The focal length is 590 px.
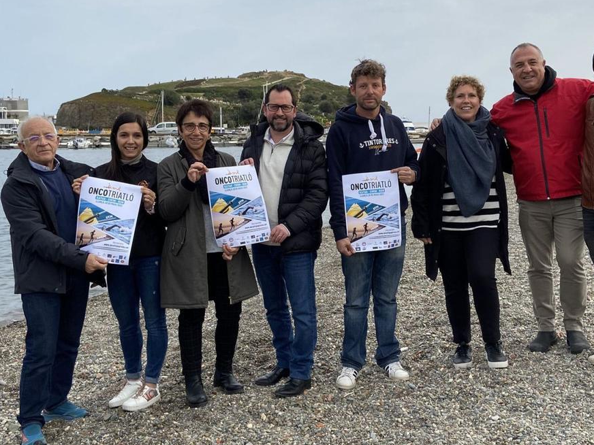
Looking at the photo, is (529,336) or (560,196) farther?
(529,336)

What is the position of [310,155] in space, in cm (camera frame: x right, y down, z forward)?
(12, -57, 509)

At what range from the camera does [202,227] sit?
16.3 feet

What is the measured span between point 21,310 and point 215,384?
7843 millimetres

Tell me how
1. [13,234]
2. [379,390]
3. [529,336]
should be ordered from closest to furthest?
[13,234] → [379,390] → [529,336]

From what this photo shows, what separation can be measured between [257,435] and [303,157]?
2.28 m

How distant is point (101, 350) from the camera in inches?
307

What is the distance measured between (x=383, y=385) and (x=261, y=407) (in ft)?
3.74

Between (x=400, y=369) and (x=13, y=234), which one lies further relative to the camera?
(x=400, y=369)

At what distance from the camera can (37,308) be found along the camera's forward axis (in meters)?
4.53

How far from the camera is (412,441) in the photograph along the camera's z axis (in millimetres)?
4382

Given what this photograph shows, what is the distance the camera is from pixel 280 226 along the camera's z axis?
195 inches

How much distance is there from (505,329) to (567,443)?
2733 mm

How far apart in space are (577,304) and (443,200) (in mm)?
1875

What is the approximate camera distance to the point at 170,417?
5.04 meters

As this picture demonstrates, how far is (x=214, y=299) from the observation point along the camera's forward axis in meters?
5.21

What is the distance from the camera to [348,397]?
5.23 meters

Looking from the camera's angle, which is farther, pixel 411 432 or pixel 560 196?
pixel 560 196

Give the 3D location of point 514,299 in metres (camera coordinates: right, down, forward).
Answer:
(3.08, 1.08, 8.24)

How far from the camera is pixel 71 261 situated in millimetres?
4482

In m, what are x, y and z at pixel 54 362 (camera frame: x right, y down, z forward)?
(-1.97, 1.14, 4.96)

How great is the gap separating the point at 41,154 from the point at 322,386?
3.10m

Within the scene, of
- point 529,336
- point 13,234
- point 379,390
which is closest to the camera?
point 13,234
